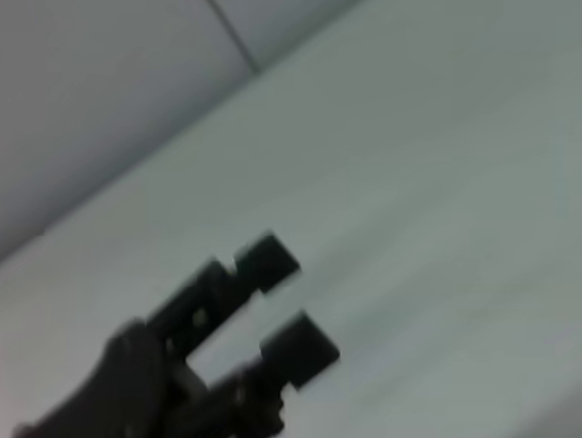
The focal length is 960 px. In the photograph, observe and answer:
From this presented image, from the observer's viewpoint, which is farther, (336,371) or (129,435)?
(336,371)

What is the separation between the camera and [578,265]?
17.30 inches

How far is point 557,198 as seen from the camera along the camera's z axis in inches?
18.63

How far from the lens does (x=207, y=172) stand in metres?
0.638

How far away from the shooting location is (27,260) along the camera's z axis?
2.187 ft

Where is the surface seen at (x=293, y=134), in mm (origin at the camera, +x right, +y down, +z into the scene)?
(2, -54, 621)

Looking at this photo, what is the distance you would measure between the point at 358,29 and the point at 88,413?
0.408 metres

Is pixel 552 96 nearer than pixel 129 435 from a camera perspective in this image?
No

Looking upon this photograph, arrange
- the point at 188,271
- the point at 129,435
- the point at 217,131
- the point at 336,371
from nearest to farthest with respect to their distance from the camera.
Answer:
the point at 129,435
the point at 336,371
the point at 188,271
the point at 217,131

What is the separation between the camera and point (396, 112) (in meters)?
0.584

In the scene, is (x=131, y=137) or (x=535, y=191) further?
(x=131, y=137)

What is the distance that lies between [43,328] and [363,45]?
0.907ft

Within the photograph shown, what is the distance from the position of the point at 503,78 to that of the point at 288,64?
7.05 inches

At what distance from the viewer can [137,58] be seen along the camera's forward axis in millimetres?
679

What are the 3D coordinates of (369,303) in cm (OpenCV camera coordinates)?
(4.0, 4.3, 48.7)

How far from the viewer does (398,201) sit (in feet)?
1.732

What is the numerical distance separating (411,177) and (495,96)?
0.071 m

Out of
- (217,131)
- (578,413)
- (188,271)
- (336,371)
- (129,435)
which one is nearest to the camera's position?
(129,435)

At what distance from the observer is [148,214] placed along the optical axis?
2.089 feet

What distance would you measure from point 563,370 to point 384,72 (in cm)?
27.3

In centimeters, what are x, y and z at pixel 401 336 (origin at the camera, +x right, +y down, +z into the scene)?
(5.3, 5.7, 46.2)

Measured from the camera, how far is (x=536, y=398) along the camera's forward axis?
40.2 cm

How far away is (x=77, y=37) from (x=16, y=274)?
0.535ft
